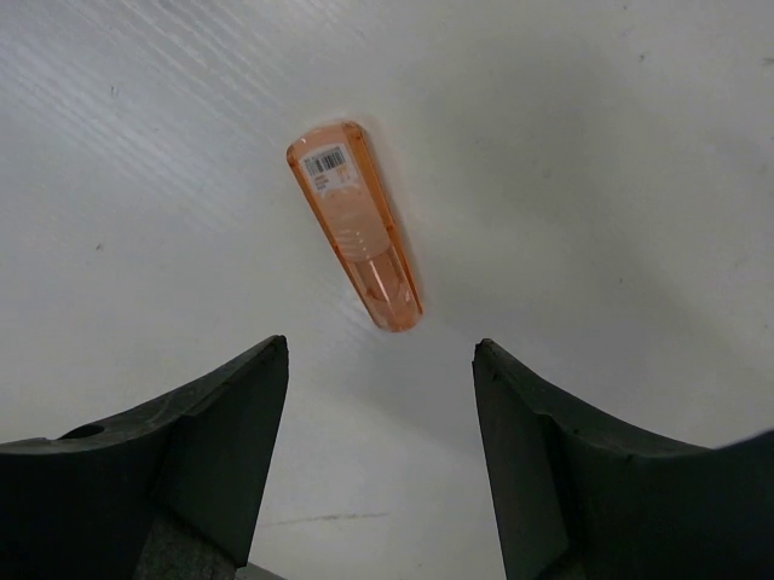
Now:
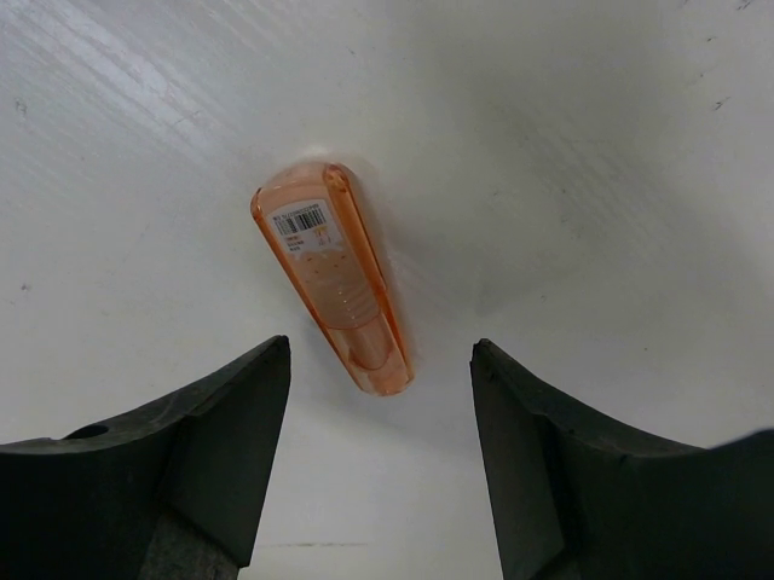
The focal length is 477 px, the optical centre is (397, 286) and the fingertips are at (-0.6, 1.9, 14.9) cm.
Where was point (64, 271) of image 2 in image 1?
[133, 230]
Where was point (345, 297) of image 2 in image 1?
[361, 230]
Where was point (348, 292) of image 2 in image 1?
[364, 224]
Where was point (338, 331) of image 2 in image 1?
[356, 265]
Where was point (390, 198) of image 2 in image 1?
[395, 149]
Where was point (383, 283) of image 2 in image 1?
[393, 221]
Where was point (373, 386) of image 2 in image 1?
[387, 320]
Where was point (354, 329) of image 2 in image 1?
[370, 260]
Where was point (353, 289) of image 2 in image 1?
[368, 222]
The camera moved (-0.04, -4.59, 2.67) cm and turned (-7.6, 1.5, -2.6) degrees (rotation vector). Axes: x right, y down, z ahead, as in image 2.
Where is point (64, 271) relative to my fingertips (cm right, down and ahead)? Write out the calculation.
Same point in image 1: (133, 230)
Lens distortion: small
Corrected for the turn = (133, 230) rotated by (7.6, -1.5, 2.6) degrees = (113, 150)
Shift in y = 150 − 271 = -121 px
Pixels from centre = 150 − 286 = -136 px
Depth = (focal length × move down − pixels from centre × move ahead) / shift = (477 × (-4.59) − (-136) × 2.67) / (-121) = (-2189.43 − (-363.12)) / (-121) = -1826.31 / (-121) = 15.1 cm
Right of the camera ≈ -10.7 cm
Down from the camera ≈ -0.5 cm
Offset = (right, down, depth) − fingertips = (-10.7, -0.5, 15.1) − (-0.6, 1.9, 14.9) = (-10.1, -2.4, 0.2) cm
Between the fingers? no
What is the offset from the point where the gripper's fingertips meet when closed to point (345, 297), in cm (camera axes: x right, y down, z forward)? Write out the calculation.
Same point in image 1: (361, 230)
Lens distortion: small
Corrected for the turn = (361, 230) rotated by (7.6, -1.5, 2.6) degrees = (351, 162)
Shift in y = 162 − 297 = -135 px
Pixels from centre = 162 − 286 = -124 px
Depth = (focal length × move down − pixels from centre × move ahead) / shift = (477 × (-4.59) − (-124) × 2.67) / (-135) = (-2189.43 − (-331.08)) / (-135) = -1858.35 / (-135) = 13.8 cm
Right of the camera = (x − centre x) × depth / focal length = (345 − 397) × 13.8 / 477 = -1.5 cm
Down from the camera = (y − centre y) × depth / focal length = (297 − 286) × 13.8 / 477 = 0.3 cm
Offset = (right, down, depth) − fingertips = (-1.5, 0.3, 13.8) − (-0.6, 1.9, 14.9) = (-0.9, -1.6, -1.1) cm
Between the fingers? no
